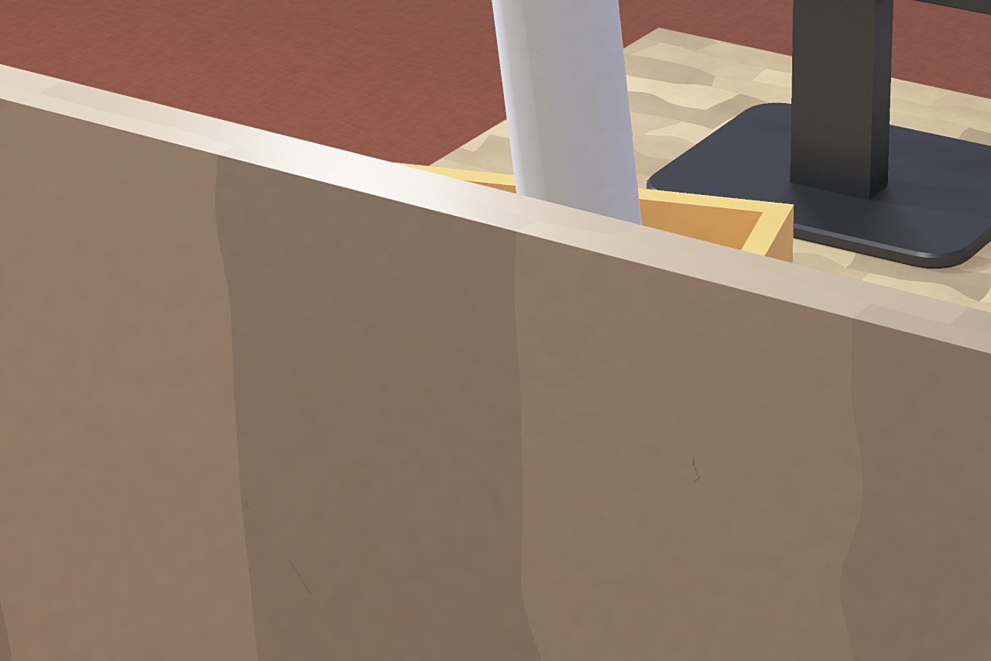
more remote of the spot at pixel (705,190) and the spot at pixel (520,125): the spot at pixel (705,190)
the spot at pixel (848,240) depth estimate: 2.03 m
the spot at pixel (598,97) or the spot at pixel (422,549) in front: the spot at pixel (422,549)
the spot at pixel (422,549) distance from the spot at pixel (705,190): 1.17 m
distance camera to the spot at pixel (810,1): 2.05 m
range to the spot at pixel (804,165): 2.09 m
